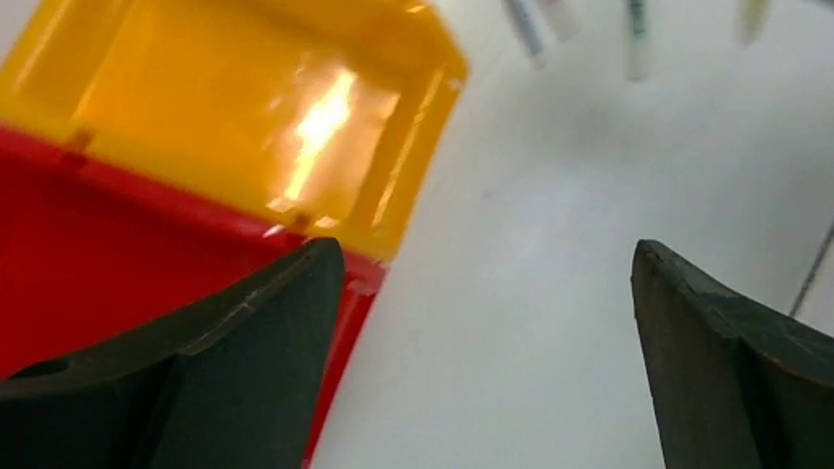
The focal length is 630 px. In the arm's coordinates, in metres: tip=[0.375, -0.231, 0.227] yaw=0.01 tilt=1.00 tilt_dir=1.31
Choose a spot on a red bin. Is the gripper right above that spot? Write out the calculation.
Red bin: at (68, 272)
Going straight down, the gripper lands at: (365, 237)
Gap right in the image ~ -0.131 m
Gap up in the image ~ -0.017 m
Image right, in the arm's axes = (cos(yaw), sin(yaw)) = (cos(0.01), sin(0.01)) = (1.000, 0.010)
Image up, in the arm's axes = (-sin(yaw), cos(yaw)) = (-0.010, 1.000)
Move = gap right * image right + gap up * image up = -0.131 * (1.000, 0.010) + (-0.017) * (-0.010, 1.000) = (-0.131, -0.018) m
Target = tip + move = (0.375, -0.231) + (-0.131, -0.018) = (0.244, -0.249) m
Distance to move = sqrt((-0.131)**2 + (-0.018)**2) = 0.132 m
Lined up (within 0.02 m)? 0.132 >= 0.02, so no
